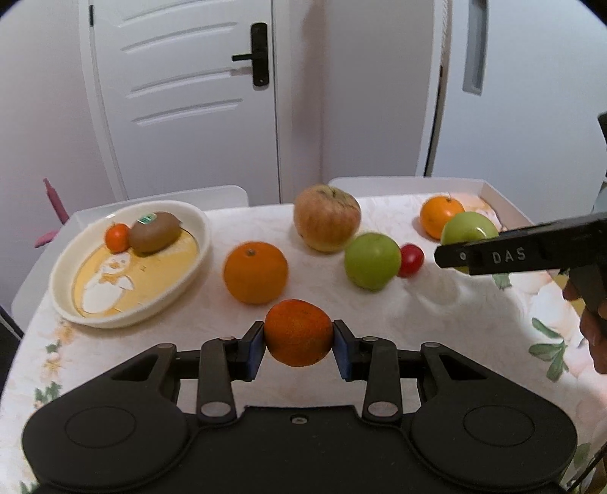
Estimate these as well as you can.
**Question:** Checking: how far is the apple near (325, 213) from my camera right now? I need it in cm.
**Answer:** Looks like 26.5 centimetres.

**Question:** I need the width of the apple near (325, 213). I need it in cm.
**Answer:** My estimate is 6.7 centimetres.

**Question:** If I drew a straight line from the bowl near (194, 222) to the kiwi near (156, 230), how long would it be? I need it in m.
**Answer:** Just about 0.048 metres.

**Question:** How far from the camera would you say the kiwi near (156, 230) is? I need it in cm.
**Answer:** The camera is 28.1 centimetres from the kiwi near (156, 230).

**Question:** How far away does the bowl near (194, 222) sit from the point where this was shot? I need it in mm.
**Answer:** 312 millimetres from the camera.

